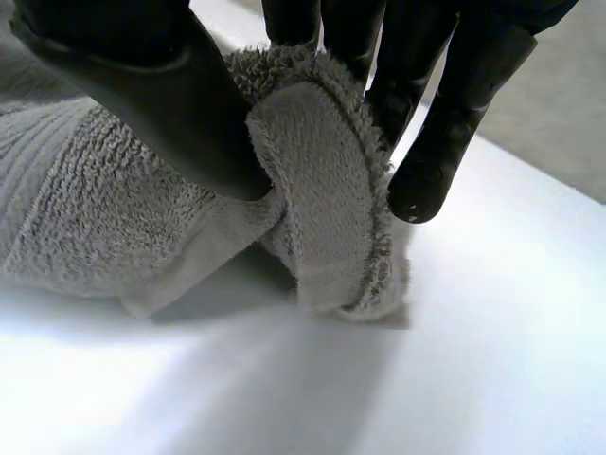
The surface at x=239, y=396 has a depth from the camera of 184 millimetres.
The surface at x=489, y=303 has a depth from the camera of 289 millimetres.
Looking through the camera, the surface at x=418, y=269 is about 293 millimetres away.
